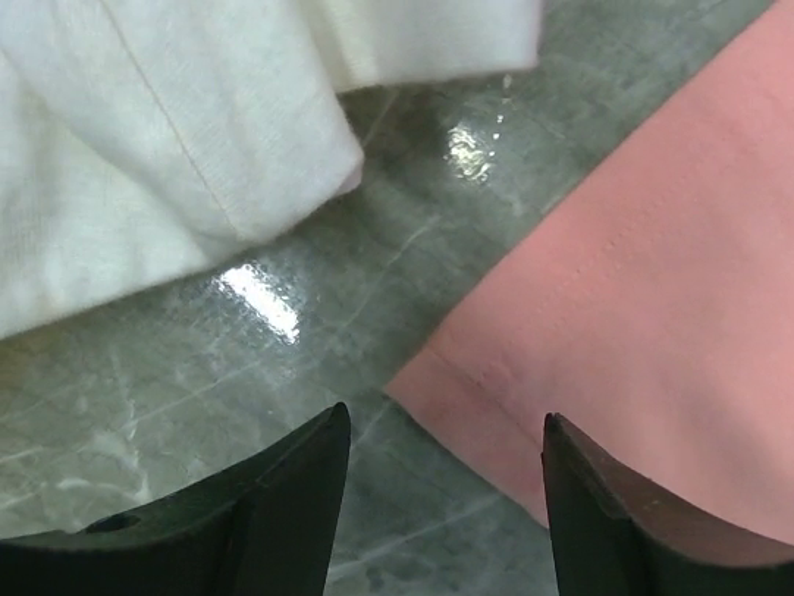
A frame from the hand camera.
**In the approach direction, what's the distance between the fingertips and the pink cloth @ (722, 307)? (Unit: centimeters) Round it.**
about 3 cm

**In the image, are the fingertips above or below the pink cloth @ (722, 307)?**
below

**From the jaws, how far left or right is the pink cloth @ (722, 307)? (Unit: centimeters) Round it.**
8 cm right

